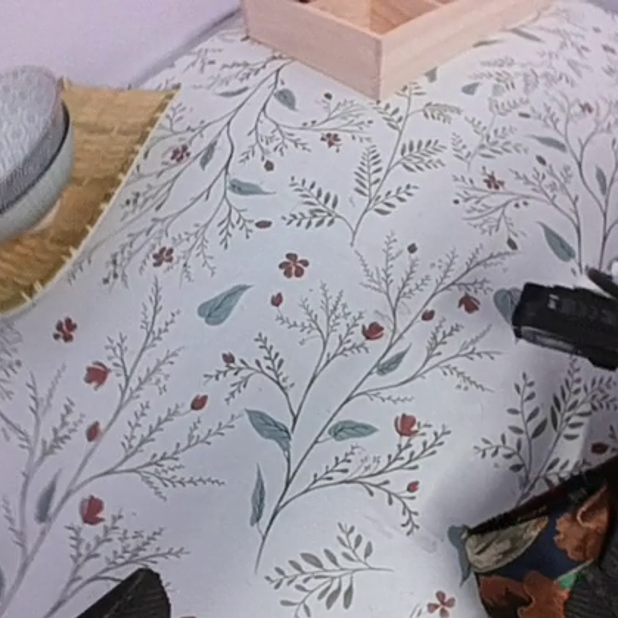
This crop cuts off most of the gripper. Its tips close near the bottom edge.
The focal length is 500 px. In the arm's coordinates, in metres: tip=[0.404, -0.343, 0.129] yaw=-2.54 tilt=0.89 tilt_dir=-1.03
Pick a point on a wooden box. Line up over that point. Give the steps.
Wooden box: pixel (375, 44)
Going straight down, the gripper lands at: (349, 583)
Offset right in the image ≈ 0.013 m
Offset up in the image ≈ 0.323 m
Image right, in the arm's axes = (cos(yaw), sin(yaw)) = (cos(-2.54), sin(-2.54)) = (-0.824, -0.566)
Image up, in the arm's axes = (-sin(yaw), cos(yaw)) = (0.566, -0.824)
Move = offset right · image right + offset up · image up = 0.013 · (-0.824, -0.566) + 0.323 · (0.566, -0.824) = (0.172, -0.274) m
Goal = tip + move = (0.404, -0.343) + (0.172, -0.274) = (0.576, -0.617) m
Distance to move = √(0.172² + (-0.274)²) = 0.324 m
Lined up before the move (within 0.02 m)? 0.324 ≥ 0.02, so no
